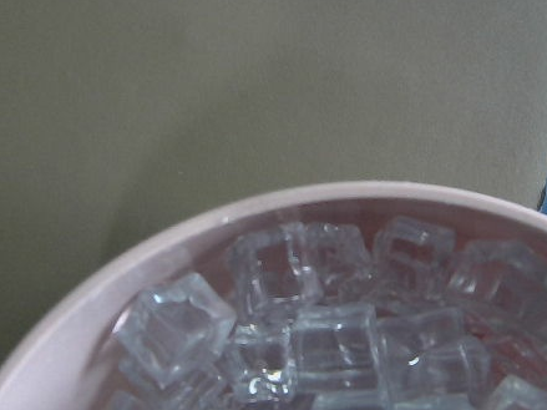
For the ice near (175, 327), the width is 0.029 m.
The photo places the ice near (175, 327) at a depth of 0.165 m.
